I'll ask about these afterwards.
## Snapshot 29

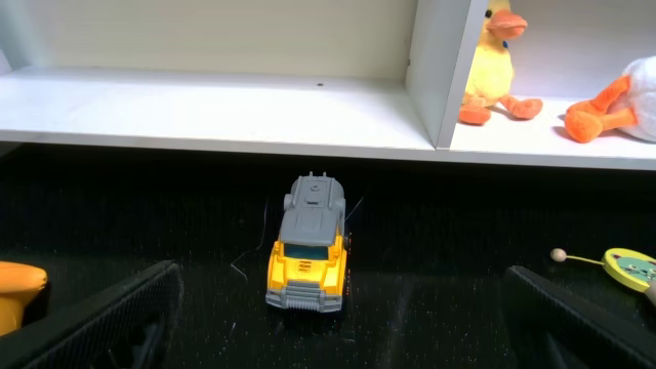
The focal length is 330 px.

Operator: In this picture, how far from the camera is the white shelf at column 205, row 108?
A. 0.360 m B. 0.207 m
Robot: A.
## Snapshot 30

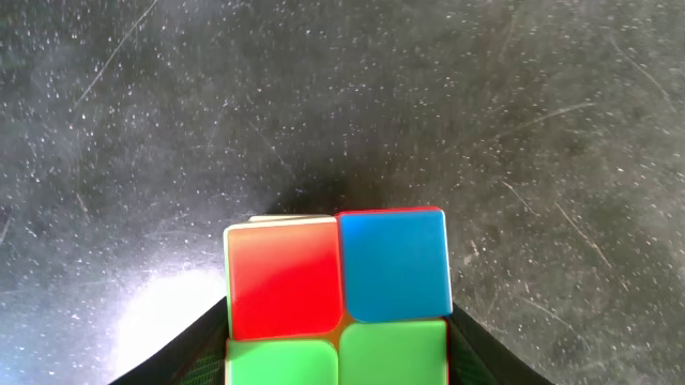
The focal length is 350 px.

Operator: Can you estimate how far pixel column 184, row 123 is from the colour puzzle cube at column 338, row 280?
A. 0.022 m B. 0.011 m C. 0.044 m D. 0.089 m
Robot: D.
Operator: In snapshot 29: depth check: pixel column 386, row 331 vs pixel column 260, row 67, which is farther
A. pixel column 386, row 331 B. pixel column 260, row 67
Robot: B.
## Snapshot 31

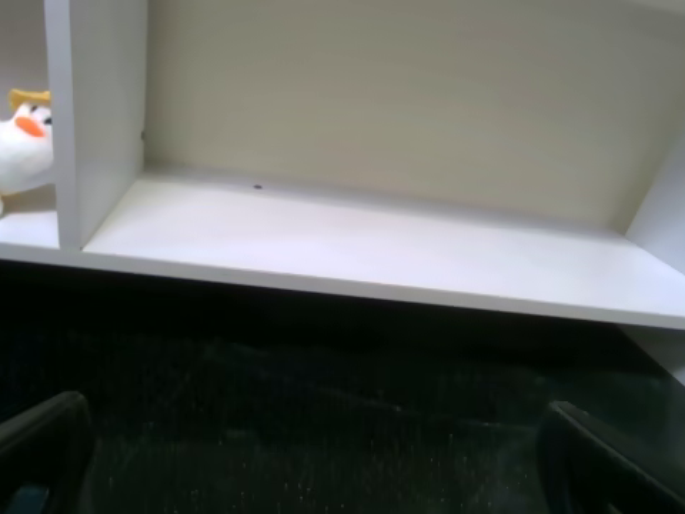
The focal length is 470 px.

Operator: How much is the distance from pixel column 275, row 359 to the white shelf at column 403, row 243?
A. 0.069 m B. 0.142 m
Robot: B.
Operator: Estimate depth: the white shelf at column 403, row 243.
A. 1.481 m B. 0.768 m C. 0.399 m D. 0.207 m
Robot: C.
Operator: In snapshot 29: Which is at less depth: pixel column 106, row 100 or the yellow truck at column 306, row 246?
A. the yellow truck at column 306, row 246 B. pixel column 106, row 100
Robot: A.
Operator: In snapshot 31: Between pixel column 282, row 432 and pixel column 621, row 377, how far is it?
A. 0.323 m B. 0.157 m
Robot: A.
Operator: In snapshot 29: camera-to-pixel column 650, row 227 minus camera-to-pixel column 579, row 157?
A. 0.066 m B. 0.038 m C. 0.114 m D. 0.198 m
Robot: A.
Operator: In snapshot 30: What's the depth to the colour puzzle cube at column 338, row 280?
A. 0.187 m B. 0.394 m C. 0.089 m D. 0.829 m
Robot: C.
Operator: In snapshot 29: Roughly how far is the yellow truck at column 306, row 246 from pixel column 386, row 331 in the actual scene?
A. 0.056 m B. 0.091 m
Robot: B.
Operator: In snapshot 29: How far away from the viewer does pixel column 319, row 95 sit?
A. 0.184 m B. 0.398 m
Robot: B.
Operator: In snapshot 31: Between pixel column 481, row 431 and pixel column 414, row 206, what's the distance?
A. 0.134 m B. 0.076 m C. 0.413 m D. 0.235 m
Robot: D.
